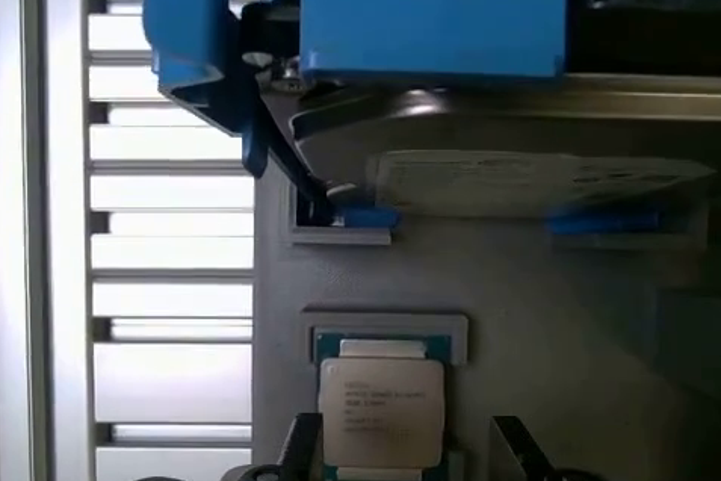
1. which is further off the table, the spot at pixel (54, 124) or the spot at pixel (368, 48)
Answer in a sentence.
The one that's higher is the spot at pixel (368, 48).
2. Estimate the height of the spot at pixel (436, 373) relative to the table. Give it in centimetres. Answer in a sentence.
The spot at pixel (436, 373) is 1.6 cm above the table.
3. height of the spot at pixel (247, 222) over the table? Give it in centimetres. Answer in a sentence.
Relative to the table, the height of the spot at pixel (247, 222) is 0.0 cm.
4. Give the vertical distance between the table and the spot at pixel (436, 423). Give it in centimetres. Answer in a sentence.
Relative to the table, the height of the spot at pixel (436, 423) is 1.7 cm.
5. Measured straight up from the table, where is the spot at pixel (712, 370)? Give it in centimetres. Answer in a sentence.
Measured up from the table, the spot at pixel (712, 370) is at 3.4 cm.
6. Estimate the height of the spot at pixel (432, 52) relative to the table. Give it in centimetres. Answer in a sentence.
Measured up from the table, the spot at pixel (432, 52) is at 15.7 cm.
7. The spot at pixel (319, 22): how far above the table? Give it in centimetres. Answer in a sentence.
The spot at pixel (319, 22) is 15.8 cm above the table.
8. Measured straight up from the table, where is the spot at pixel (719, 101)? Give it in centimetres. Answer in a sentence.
The spot at pixel (719, 101) is 14.7 cm above the table.
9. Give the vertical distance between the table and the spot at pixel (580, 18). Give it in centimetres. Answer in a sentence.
The spot at pixel (580, 18) is 15.0 cm above the table.
